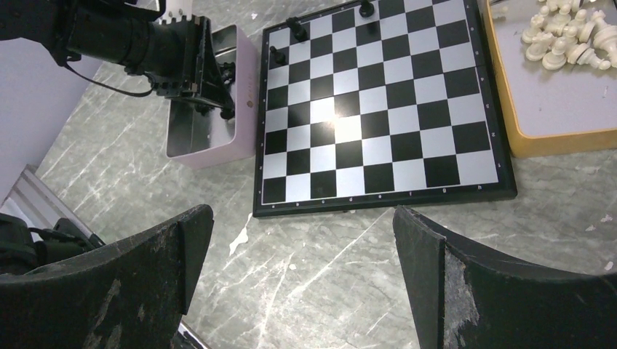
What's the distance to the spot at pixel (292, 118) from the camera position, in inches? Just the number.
15.9
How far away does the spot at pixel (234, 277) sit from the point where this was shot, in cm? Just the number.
38.9
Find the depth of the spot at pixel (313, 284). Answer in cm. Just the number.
35.0
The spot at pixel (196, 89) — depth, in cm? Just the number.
37.6
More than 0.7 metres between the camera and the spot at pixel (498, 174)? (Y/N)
N
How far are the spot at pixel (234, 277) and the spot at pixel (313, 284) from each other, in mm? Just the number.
106
